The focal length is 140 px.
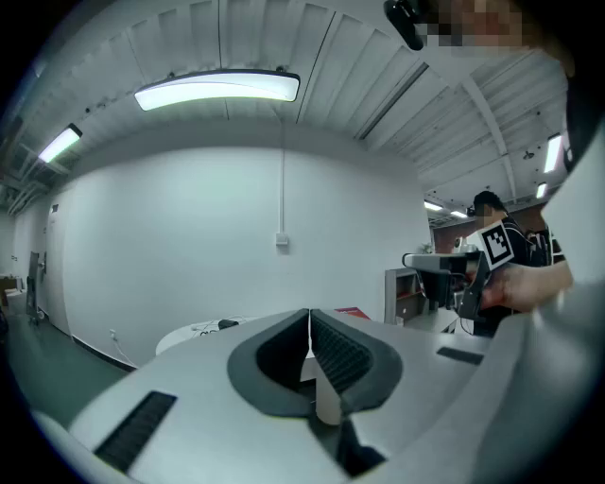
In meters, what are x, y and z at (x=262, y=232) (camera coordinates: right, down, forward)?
(-0.324, -0.070, 1.064)

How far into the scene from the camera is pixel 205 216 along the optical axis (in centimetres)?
96.7

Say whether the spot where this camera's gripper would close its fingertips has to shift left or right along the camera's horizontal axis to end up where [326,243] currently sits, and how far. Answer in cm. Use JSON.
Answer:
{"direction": "right", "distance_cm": 17.6}

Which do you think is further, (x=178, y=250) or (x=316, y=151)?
(x=316, y=151)

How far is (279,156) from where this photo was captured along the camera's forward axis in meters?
1.179

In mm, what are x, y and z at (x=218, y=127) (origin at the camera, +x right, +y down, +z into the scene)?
(-854, -1137, 1066)

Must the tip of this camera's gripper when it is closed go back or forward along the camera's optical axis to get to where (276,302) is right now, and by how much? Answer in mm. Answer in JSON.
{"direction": "forward", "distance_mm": 912}

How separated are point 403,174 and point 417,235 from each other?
2.774 feet

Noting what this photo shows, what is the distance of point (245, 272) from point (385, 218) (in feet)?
4.700

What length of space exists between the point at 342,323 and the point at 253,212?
3.619 ft

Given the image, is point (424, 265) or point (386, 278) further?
point (386, 278)

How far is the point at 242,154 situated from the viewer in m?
1.098

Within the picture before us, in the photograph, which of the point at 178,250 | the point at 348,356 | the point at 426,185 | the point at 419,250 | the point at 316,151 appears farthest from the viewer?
the point at 426,185

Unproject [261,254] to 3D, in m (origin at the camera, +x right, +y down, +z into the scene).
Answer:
(-0.325, 0.102, 1.041)

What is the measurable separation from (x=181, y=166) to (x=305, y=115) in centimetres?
128.6

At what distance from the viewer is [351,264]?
3.996ft

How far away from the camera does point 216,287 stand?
925mm

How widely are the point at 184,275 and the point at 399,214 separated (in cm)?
216.1

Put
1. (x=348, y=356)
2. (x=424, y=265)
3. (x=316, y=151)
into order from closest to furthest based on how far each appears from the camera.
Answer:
(x=348, y=356)
(x=424, y=265)
(x=316, y=151)

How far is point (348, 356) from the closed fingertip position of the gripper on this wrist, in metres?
0.050

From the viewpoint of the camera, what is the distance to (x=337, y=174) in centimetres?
130.4

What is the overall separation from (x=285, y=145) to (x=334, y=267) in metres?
1.220

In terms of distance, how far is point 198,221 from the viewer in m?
0.949

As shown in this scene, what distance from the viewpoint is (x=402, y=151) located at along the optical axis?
5.220 ft

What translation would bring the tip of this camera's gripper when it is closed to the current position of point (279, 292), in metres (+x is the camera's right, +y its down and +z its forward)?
(-0.200, 0.338, 0.928)

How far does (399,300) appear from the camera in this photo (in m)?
1.205
